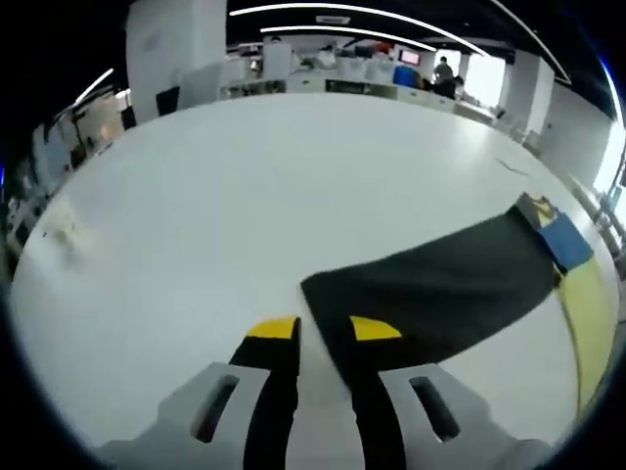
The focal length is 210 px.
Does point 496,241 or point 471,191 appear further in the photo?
point 471,191

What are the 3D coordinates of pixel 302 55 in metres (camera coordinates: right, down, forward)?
(-0.528, -4.897, 4.286)

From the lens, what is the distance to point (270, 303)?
5.12 inches

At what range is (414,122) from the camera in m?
0.49

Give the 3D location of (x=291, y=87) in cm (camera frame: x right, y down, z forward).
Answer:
(-29.7, -142.8, 172.0)

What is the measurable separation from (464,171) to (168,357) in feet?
1.46

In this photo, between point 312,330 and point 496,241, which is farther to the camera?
point 496,241

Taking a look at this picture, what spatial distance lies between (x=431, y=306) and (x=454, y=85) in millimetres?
4193

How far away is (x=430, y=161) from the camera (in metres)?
0.30

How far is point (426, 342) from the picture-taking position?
10.8 cm

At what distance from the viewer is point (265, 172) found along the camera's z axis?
24.6 cm

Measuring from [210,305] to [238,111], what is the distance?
60.0 centimetres

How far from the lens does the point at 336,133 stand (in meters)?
0.36

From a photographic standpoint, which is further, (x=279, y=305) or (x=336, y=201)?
(x=336, y=201)

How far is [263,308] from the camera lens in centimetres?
12.6

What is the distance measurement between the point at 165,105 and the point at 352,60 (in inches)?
76.04

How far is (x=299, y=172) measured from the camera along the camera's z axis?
0.812ft

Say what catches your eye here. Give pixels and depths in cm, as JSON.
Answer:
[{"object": "dark sleeve", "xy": [430, 289], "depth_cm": 13.6}, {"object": "tabletop", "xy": [245, 196], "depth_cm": 21.2}]
